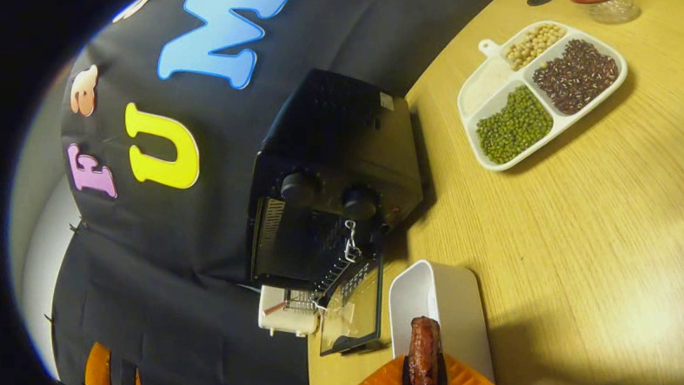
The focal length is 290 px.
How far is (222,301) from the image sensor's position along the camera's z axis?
101.4 centimetres

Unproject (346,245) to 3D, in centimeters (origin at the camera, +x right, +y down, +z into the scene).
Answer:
(0.4, 7.2, 33.2)

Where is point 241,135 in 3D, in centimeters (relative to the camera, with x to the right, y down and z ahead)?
(-25.3, -16.5, 64.0)

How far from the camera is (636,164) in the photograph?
0.087 metres

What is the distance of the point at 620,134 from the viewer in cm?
10.0

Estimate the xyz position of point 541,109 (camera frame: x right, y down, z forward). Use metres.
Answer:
(0.138, -0.079, 0.158)

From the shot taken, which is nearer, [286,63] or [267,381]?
[286,63]

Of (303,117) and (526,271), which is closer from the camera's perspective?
(526,271)

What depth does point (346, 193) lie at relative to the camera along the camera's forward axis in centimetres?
28.0

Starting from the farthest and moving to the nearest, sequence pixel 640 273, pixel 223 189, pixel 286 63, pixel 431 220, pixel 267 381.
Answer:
pixel 267 381 → pixel 223 189 → pixel 286 63 → pixel 431 220 → pixel 640 273

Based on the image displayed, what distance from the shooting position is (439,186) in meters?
0.290

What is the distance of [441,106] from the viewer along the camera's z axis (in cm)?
33.9

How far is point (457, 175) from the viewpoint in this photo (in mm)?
263

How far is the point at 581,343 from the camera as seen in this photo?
0.279 feet

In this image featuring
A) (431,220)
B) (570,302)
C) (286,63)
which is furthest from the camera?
(286,63)

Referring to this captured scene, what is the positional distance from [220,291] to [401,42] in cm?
113.1

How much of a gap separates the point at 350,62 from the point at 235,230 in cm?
68.3

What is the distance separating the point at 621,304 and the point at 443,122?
0.974 ft

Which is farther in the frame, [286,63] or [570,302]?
[286,63]

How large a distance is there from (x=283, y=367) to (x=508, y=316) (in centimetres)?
126.6

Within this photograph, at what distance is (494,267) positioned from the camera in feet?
0.574

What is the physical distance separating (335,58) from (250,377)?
1432 millimetres

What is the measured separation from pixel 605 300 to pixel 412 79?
0.485 metres
